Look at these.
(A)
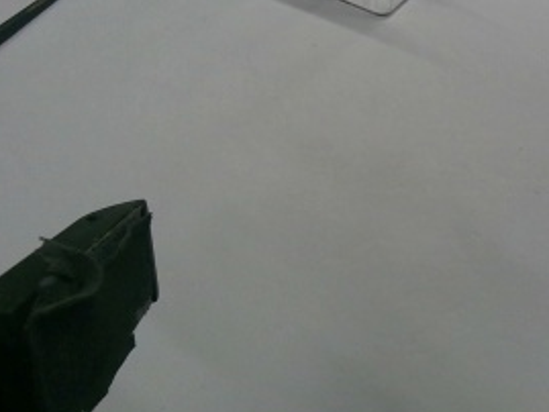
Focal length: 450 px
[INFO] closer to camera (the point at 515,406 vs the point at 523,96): point at 515,406
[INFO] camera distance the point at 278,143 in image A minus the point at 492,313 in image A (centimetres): 5.7
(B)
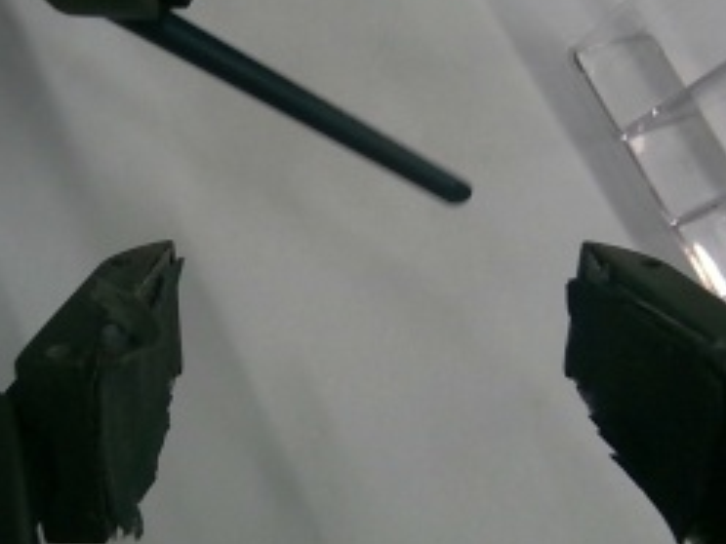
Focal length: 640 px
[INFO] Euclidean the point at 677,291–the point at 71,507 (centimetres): 7.9
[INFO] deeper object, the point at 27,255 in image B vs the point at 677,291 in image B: point at 27,255 in image B
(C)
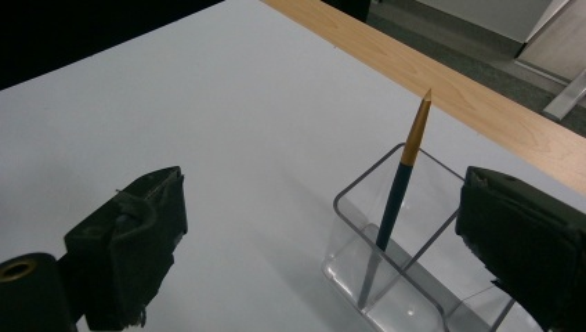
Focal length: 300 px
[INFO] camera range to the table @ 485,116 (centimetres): 34.2
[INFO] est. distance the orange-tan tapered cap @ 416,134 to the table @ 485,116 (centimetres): 25.4
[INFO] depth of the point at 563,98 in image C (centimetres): 122.8
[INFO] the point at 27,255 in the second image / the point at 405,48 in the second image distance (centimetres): 15.0
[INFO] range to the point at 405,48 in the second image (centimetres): 23.4
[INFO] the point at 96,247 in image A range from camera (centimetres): 7.3
